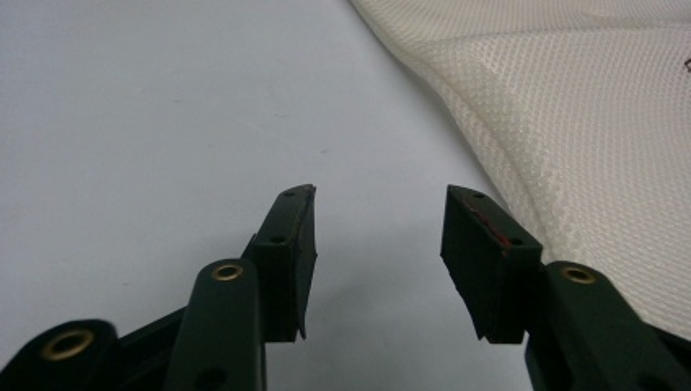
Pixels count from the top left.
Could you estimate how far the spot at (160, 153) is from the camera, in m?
It's about 0.157 meters away.

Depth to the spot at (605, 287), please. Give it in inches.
Approximately 2.5 inches.

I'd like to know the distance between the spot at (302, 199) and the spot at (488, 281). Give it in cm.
Looks like 4.9 centimeters.

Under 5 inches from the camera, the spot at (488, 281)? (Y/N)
Y

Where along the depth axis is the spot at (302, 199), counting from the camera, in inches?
It's 3.7 inches away.

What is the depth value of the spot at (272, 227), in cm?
It's 8.0 centimeters away.

